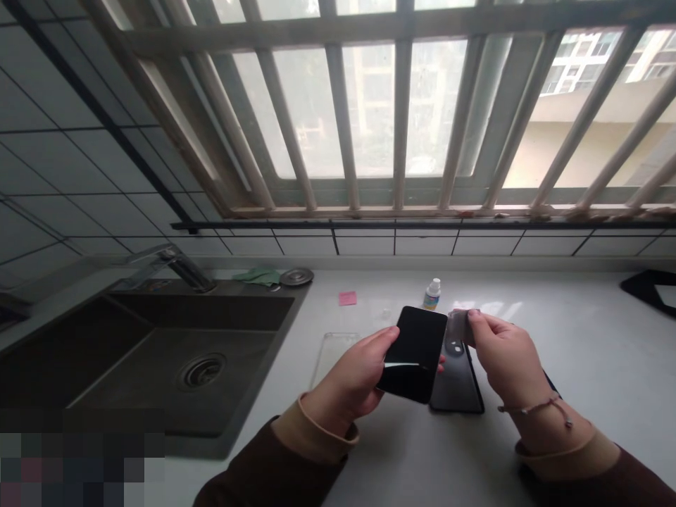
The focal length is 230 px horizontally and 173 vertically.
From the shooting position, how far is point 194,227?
0.62 m

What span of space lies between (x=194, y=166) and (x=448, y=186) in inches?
20.41

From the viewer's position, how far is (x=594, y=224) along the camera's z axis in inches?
16.22

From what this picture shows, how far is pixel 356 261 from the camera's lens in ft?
2.01

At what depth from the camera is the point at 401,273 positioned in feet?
1.92

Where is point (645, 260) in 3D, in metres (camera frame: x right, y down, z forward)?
(0.744, 0.023, 0.430)

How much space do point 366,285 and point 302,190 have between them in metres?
0.33

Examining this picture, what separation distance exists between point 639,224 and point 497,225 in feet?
0.98

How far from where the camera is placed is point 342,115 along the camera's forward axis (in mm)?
394

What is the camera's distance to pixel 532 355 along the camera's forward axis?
9.58 inches

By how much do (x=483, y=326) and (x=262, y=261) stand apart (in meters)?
0.57

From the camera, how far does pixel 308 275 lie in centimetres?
63.0

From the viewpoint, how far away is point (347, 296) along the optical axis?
0.54 meters

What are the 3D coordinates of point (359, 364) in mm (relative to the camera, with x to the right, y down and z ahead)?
(27, 172, 261)

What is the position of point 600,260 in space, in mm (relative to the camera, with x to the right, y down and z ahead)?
(650, 22, 459)

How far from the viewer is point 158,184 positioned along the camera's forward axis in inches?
21.72

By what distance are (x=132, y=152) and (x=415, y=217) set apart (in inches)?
23.27

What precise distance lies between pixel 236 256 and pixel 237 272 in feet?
0.19
